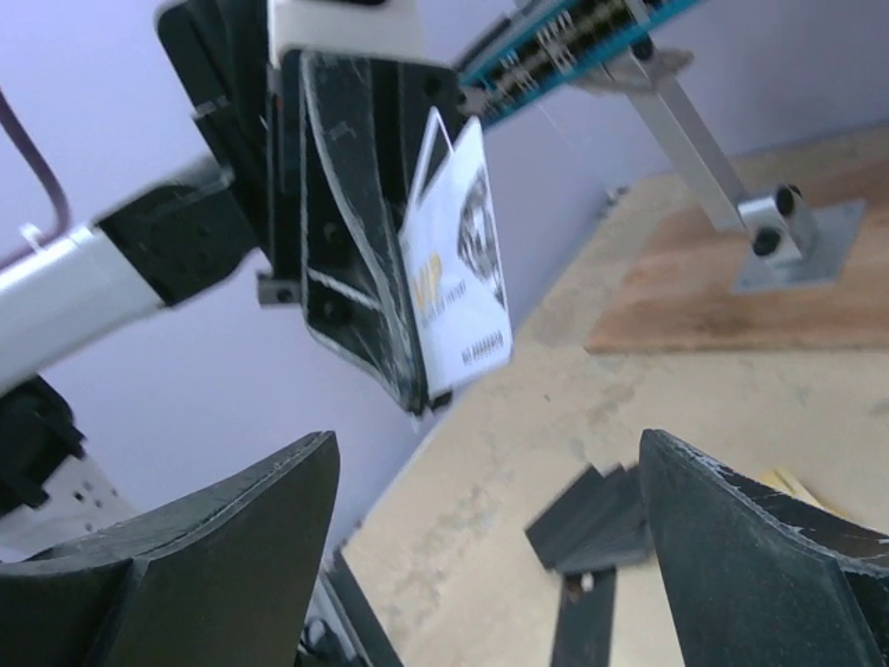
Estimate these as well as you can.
What is the depth gap between the gripper fingertips and the thin silvery-white card, along the approach direction only?
Answer:
about 4.5 centimeters
Give the lateral move that would center the gripper on the thin silvery-white card.
Answer:
left by 1.0 centimeters
